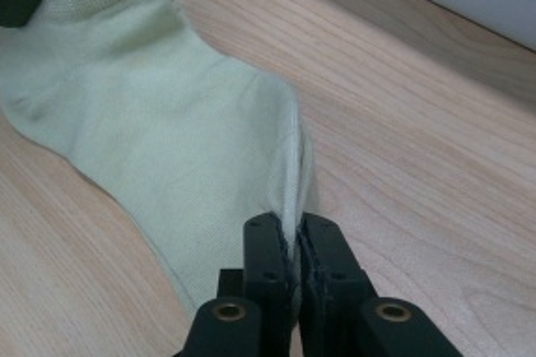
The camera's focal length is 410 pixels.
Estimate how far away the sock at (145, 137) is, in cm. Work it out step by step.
Physical span: about 8.0 cm
Edge pixels: (97, 184), (230, 58)
Span in the image = sqrt((230 - 97)^2 + (184 - 58)^2) = 183 px
Distance from the camera = focal length * physical span / span in the image = 410 * 8.0 / 183 = 17.9 cm
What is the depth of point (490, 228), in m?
0.143
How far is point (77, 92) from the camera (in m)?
0.185
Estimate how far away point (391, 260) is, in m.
0.146
